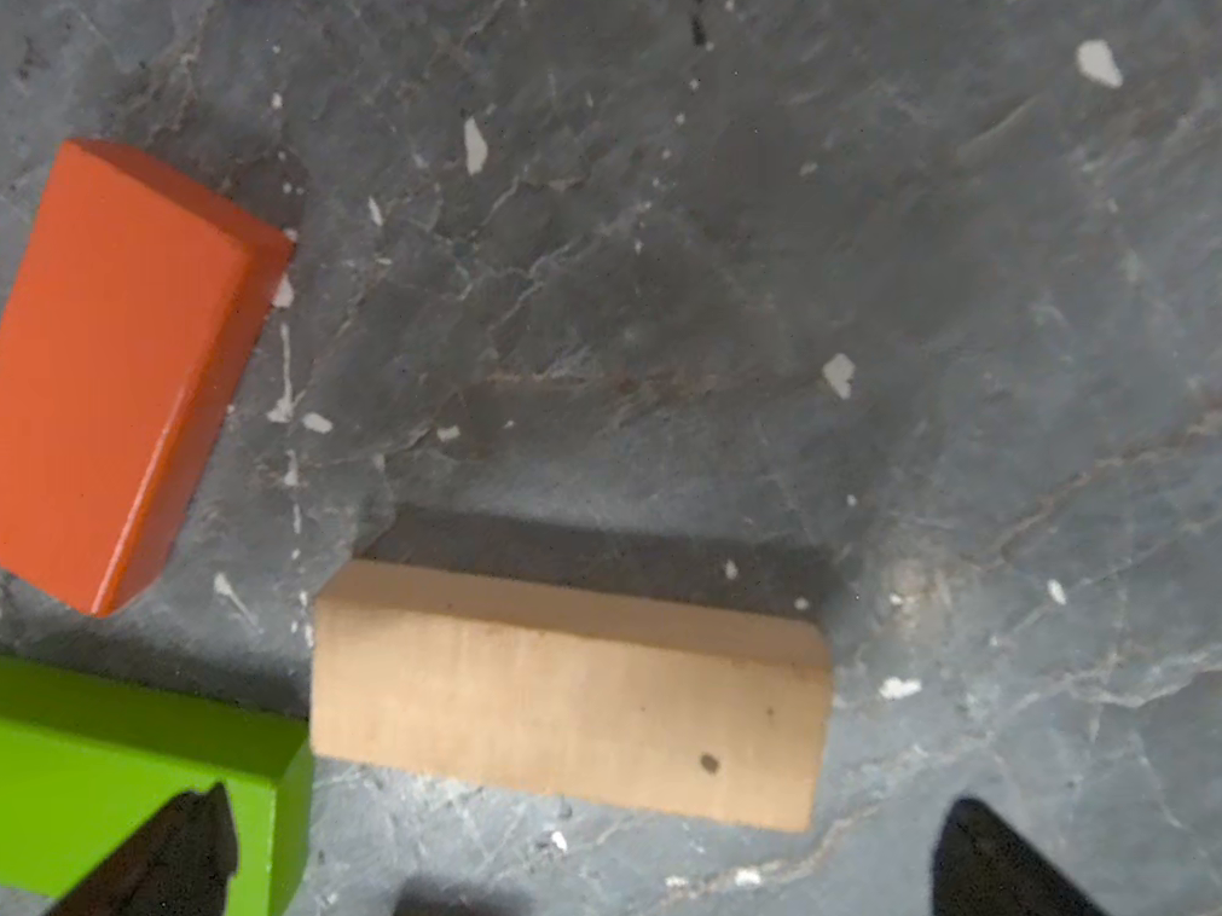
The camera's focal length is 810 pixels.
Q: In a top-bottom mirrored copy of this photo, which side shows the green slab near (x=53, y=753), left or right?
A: Left.
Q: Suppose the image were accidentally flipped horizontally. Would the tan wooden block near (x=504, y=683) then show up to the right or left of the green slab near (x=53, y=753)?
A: Left.
